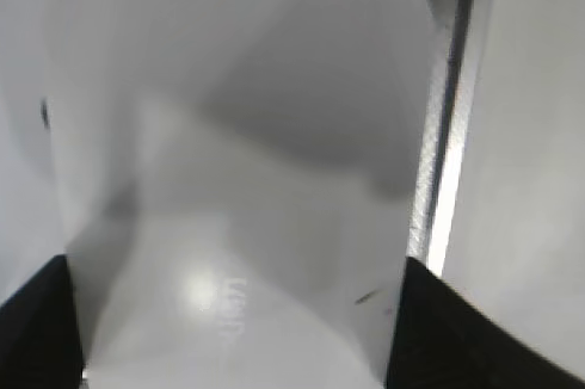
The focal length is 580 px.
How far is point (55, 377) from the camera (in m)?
0.10
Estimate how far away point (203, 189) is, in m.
0.10
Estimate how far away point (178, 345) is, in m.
0.11
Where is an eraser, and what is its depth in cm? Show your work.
Pixel: (235, 204)
Edge pixels: (63, 209), (410, 209)
Apparent span = 410 - 63 = 347 px
True span ≈ 5.8 cm
Distance = focal length * true span / apparent span = 580 * 5.8 / 347 = 9.7 cm
